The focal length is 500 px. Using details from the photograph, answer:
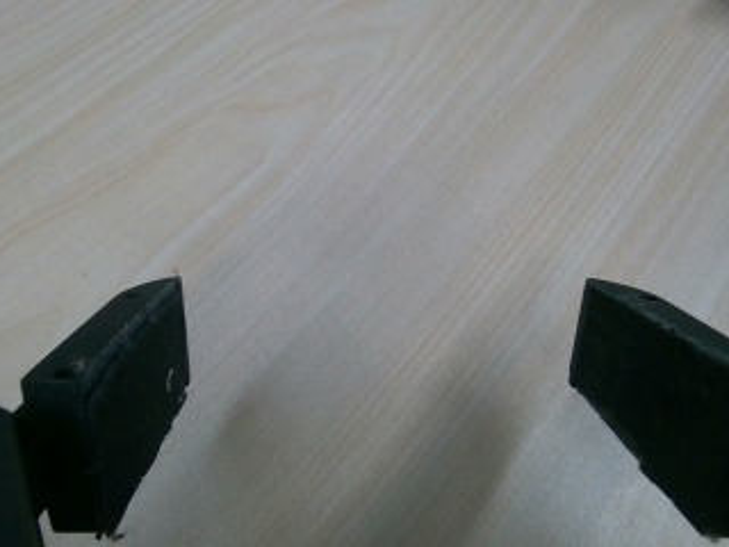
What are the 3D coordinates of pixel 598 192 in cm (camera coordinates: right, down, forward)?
(6.9, -2.4, 14.9)

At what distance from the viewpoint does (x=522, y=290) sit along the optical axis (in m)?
0.135

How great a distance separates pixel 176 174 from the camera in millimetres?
147

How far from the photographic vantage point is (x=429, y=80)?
16.6cm

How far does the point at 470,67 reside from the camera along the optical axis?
0.556 feet

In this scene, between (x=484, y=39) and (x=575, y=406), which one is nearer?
(x=575, y=406)

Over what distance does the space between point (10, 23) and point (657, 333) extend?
22.4 centimetres

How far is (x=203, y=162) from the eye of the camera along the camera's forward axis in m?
0.150

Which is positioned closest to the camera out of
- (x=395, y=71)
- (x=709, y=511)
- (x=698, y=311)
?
(x=709, y=511)

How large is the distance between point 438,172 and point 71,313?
4.37 inches

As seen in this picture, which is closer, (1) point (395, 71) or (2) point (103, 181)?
(2) point (103, 181)

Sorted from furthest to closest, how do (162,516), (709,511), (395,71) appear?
(395,71), (162,516), (709,511)

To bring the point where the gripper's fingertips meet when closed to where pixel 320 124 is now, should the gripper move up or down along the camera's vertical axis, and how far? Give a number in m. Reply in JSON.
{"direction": "up", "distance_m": 0.055}

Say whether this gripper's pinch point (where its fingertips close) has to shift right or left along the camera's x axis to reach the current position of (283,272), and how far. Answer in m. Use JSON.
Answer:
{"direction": "left", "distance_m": 0.025}

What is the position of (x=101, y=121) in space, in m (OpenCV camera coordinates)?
(-0.085, -0.049, 0.155)

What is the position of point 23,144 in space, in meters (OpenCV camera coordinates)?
(-0.108, -0.041, 0.150)

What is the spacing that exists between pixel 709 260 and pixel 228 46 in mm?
165

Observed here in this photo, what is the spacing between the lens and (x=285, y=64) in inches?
6.61

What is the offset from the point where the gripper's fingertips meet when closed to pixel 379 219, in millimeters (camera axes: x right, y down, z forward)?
(1, -23, 29)

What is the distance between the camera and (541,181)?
0.493ft

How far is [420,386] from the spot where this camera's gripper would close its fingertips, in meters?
0.025

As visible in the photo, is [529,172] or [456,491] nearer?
[456,491]

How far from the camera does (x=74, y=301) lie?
129mm

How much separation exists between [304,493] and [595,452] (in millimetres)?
69

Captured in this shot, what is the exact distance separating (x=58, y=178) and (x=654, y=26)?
0.209m

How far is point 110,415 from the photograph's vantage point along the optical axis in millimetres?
66
